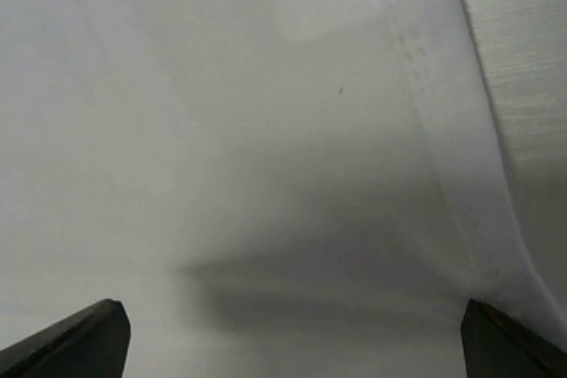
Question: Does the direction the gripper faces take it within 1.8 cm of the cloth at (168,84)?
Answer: no

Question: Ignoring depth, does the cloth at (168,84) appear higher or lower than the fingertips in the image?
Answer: higher

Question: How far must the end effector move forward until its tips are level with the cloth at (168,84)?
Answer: 4.7 cm

